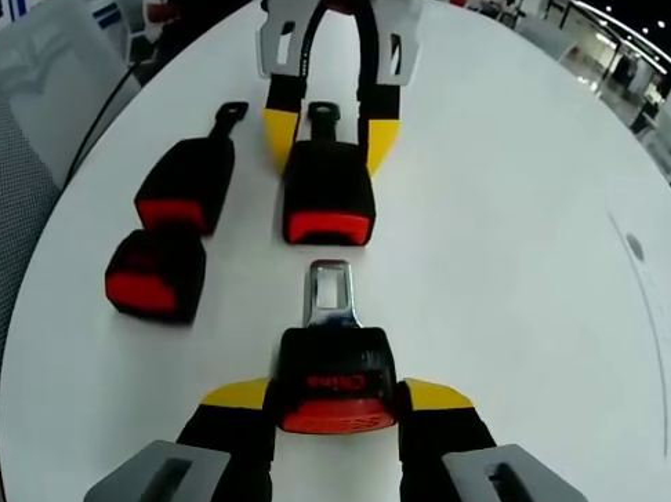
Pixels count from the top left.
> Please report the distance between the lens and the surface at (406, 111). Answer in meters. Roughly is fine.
approximately 0.27 m
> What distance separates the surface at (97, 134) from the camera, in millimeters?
approximately 221 mm
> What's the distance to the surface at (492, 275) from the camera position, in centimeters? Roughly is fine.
approximately 18 cm
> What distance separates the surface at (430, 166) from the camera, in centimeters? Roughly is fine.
approximately 23 cm
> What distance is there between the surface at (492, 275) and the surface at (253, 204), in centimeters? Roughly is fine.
approximately 17 cm
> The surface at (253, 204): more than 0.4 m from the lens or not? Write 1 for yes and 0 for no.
0
